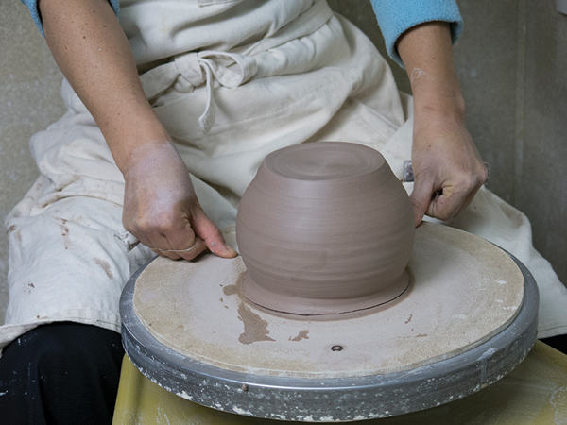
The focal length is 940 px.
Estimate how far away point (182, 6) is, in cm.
93.3
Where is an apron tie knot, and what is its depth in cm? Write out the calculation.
Position in the image: (199, 75)
Edge pixels: (142, 84), (257, 69)
Size in the image = √((257 − 142)² + (84 − 69)²) = 116 px
Physical size ≈ 11.5 cm
Distance from the camera = focal length × physical size ÷ size in the image = 940 × 11.5 ÷ 116 = 93.2 cm
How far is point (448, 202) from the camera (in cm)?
84.4
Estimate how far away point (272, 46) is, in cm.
97.8
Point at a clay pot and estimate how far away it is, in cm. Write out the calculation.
Position in the image: (325, 230)
Edge pixels: (244, 283), (399, 181)
Size in the image = √((399 − 244)² + (283 − 181)²) = 186 px
Physical size ≈ 14.3 cm
Distance from the camera = focal length × physical size ÷ size in the image = 940 × 14.3 ÷ 186 = 72.3 cm
